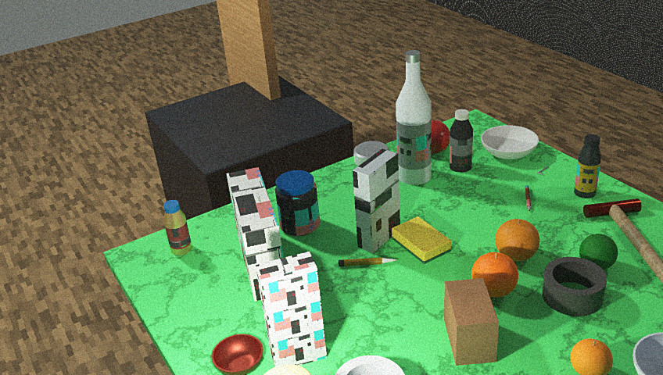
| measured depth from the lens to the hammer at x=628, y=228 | 1.36 m |
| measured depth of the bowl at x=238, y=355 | 1.19 m |
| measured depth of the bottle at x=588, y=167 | 1.46 m |
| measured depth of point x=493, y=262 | 1.23 m |
